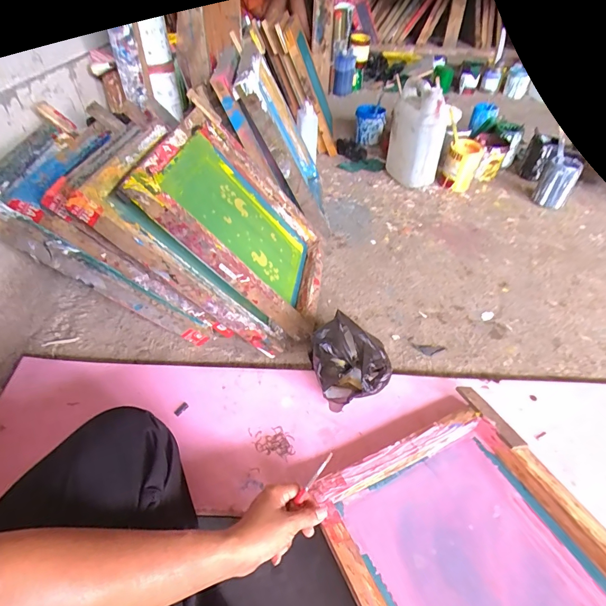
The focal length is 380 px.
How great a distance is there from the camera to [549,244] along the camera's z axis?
3.544 ft

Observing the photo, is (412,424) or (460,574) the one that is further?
(412,424)

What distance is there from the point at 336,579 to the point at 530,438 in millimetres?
406

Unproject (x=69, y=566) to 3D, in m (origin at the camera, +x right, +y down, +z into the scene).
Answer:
(-0.215, 0.242, 0.350)

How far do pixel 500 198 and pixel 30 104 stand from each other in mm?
1298

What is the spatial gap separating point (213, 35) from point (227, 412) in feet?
3.465

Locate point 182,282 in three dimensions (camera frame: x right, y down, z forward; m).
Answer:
(-0.215, -0.036, 0.679)

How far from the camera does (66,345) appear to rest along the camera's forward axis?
0.805 metres

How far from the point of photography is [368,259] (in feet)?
3.422

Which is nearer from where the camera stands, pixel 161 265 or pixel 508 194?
pixel 161 265

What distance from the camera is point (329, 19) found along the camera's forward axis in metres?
1.620

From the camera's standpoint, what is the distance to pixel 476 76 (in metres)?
1.863

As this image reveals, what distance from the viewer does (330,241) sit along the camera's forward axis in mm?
1089

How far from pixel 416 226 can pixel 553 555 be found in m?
0.847

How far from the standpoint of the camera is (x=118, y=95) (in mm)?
954

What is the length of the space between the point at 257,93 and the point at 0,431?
2.610 ft

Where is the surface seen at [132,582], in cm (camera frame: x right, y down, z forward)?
(-16.8, 27.6, 37.6)

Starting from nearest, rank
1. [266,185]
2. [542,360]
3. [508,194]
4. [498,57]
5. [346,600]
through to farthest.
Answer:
[346,600], [542,360], [266,185], [508,194], [498,57]

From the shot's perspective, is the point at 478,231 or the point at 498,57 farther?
the point at 498,57

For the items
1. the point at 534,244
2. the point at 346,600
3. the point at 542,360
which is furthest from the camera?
the point at 534,244

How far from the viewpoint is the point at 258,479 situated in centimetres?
62.3

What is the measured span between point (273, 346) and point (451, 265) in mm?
549

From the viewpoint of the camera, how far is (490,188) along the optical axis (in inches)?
51.56
